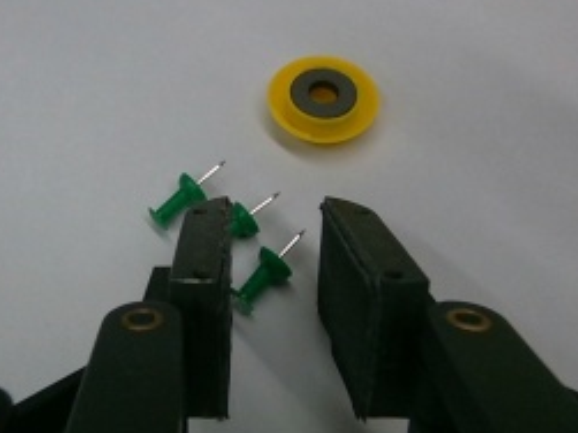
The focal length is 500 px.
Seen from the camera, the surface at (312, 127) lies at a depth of 0.129 m.
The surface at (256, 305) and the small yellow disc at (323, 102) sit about 0.057 m from each other.
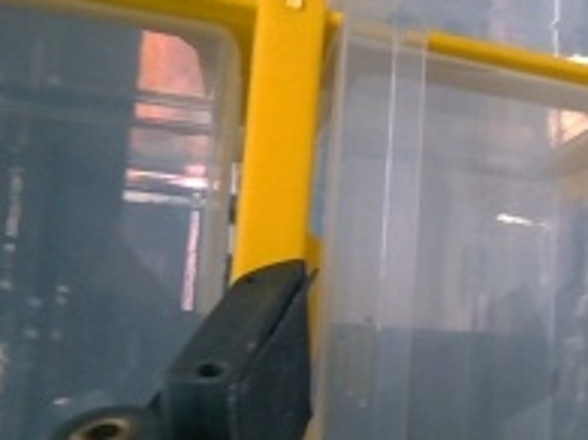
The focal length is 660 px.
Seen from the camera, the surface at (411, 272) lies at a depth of 0.107 m.
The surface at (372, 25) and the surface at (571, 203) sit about 0.052 m from each other.
